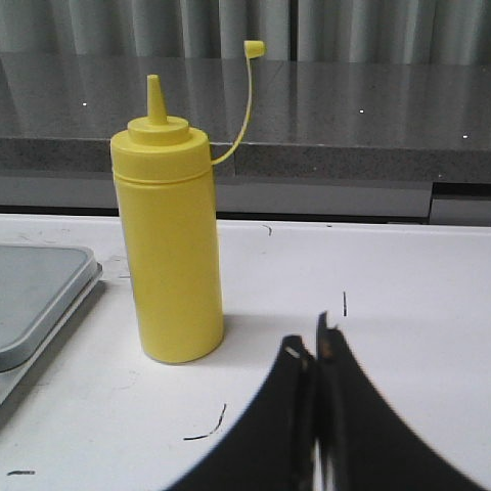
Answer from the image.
- How much more forward travel do the fingers need to be level with the scale @ (34, 285)?
- approx. 25.9 centimetres
- How far is the scale @ (34, 285) displaced sideways from the gripper fingers?
- 21.7 centimetres left
